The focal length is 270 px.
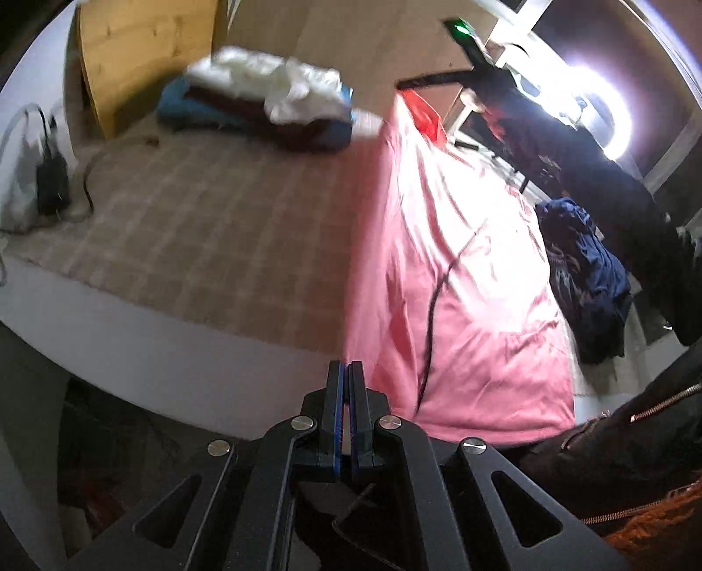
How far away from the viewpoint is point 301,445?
71 millimetres

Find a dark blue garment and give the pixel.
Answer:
(583, 272)

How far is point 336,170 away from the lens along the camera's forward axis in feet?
1.198

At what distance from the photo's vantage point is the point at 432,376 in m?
0.254

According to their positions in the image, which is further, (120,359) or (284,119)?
(284,119)

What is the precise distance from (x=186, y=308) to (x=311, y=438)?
0.191 metres

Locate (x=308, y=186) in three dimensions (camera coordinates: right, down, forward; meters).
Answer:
(-0.053, -0.142, 0.329)

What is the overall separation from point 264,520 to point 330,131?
0.434 m

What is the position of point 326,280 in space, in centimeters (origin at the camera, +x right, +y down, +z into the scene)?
(-2.3, -1.6, 27.1)

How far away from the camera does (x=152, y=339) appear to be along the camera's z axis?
183 millimetres

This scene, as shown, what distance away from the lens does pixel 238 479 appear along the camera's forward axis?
58 mm

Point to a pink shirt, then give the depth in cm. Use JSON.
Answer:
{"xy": [460, 263], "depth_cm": 35.2}

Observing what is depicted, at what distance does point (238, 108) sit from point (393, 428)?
433 mm

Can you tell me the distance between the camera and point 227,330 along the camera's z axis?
0.215 meters

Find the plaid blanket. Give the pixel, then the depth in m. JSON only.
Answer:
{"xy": [198, 219], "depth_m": 0.249}

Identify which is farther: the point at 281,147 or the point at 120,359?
the point at 281,147

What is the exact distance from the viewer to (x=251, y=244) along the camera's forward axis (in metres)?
0.261

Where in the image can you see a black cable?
(431, 316)

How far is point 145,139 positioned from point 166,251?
0.789ft

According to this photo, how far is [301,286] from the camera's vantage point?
259 millimetres
